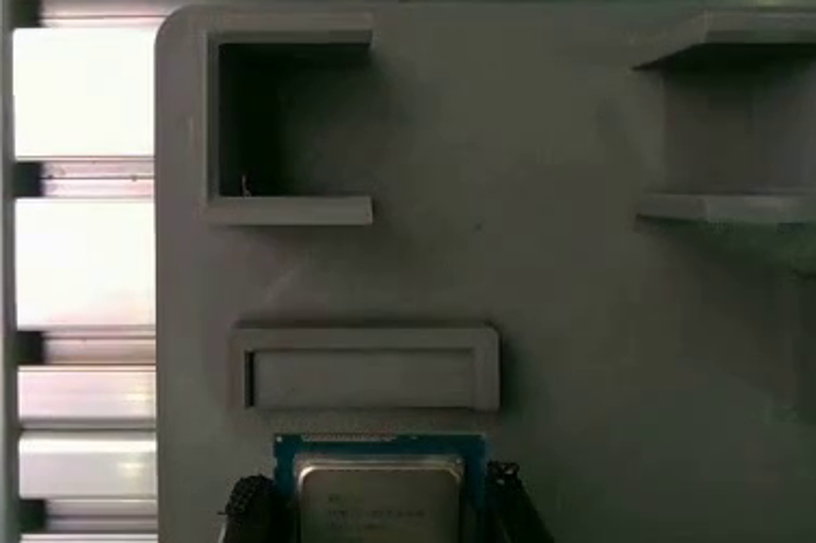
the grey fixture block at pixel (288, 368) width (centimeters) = 2
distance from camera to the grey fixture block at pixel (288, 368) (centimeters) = 19
